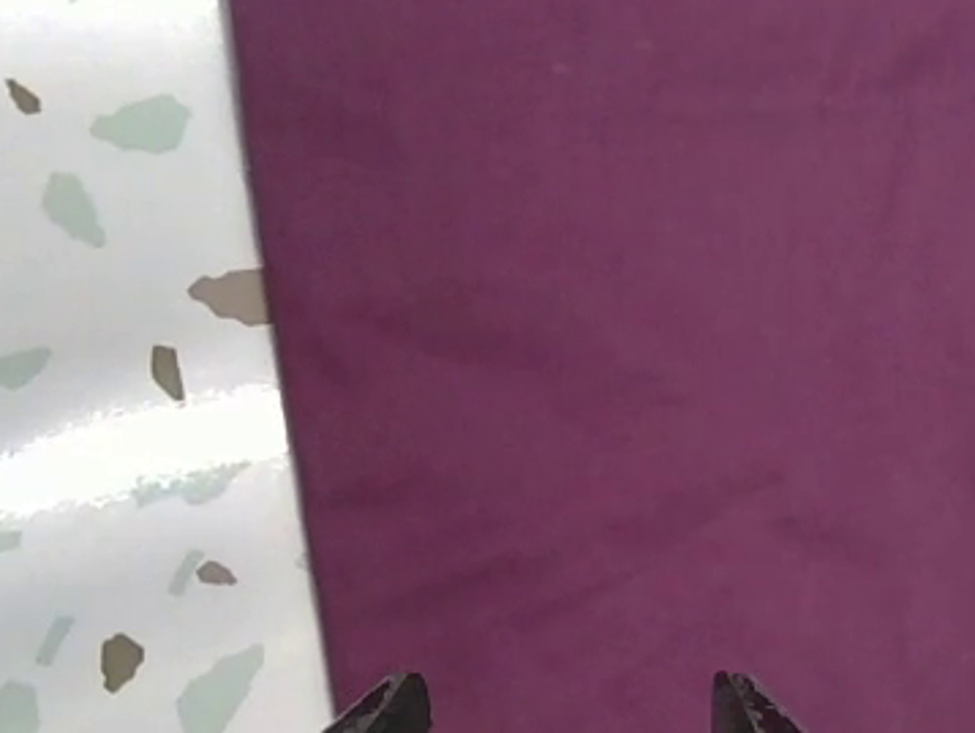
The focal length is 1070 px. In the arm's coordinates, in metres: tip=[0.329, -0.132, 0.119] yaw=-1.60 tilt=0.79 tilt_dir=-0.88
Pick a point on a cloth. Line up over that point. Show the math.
Cloth: pixel (804, 252)
Going straight down, the gripper lands at: (282, 481)
Offset right in the image ≈ 0.157 m
Offset up in the image ≈ 0.038 m
Image right, in the arm's axes = (cos(yaw), sin(yaw)) = (cos(-1.60), sin(-1.60)) = (-0.029, -1.000)
Image up, in the arm's axes = (-sin(yaw), cos(yaw)) = (1.000, -0.029)
Move = offset right * image right + offset up * image up = 0.157 * (-0.029, -1.000) + 0.038 * (1.000, -0.029) = (0.033, -0.158) m
Target = tip + move = (0.329, -0.132) + (0.033, -0.158) = (0.362, -0.290) m
Length of the move = sqrt(0.033^2 + (-0.158)^2) = 0.161 m
Already lined up (within 0.02 m)? 0.161 >= 0.02, so no
